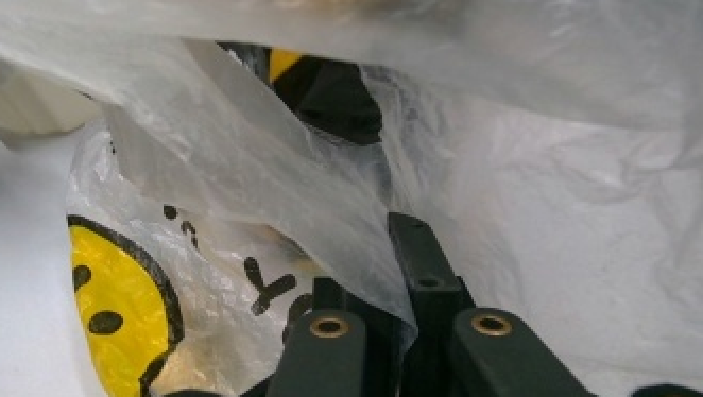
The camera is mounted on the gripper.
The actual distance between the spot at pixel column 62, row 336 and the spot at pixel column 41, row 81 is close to 0.187 metres.
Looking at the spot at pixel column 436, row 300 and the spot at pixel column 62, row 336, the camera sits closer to the spot at pixel column 436, row 300.
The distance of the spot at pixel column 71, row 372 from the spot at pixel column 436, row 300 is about 0.205 metres.
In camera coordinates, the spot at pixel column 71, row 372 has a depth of 0.208 metres.
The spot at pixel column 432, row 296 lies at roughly 0.079 metres from the camera.
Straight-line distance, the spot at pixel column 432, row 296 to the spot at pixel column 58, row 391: 0.205 metres.
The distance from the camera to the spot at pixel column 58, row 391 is 0.202 metres.
